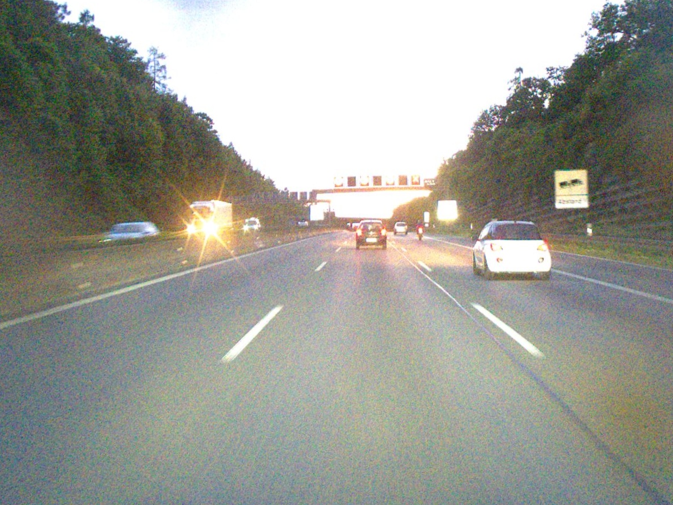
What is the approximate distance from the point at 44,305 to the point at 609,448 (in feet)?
42.0

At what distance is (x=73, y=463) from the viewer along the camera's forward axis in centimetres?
590

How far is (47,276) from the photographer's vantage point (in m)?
17.7

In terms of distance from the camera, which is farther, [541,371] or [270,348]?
[270,348]

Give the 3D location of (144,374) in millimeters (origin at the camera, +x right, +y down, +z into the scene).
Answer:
(-1877, 1140, 9238)

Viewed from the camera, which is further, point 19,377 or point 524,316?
point 524,316

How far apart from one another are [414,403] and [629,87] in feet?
161

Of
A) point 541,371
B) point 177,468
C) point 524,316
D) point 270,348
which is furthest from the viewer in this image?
point 524,316

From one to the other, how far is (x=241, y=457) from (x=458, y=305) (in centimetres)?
1054

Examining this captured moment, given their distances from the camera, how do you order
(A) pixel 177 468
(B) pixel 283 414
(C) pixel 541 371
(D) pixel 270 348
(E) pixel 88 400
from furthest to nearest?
(D) pixel 270 348
(C) pixel 541 371
(E) pixel 88 400
(B) pixel 283 414
(A) pixel 177 468

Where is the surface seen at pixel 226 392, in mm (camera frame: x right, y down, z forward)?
(-961, 1168, 8257)

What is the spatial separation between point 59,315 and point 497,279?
11.0 m

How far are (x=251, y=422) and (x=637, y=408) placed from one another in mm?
3108

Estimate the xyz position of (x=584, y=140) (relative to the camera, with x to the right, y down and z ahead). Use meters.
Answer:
(17.57, -7.54, 64.26)

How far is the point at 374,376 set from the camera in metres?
9.06

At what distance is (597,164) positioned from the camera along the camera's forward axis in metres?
60.2

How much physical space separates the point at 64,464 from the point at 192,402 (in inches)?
76.4

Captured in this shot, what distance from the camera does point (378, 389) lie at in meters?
8.31

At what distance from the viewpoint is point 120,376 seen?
9199 millimetres

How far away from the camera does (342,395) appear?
26.5 feet

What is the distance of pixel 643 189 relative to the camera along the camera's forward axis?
4823 cm

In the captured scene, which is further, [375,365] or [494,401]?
[375,365]

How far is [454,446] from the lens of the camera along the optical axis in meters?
6.19
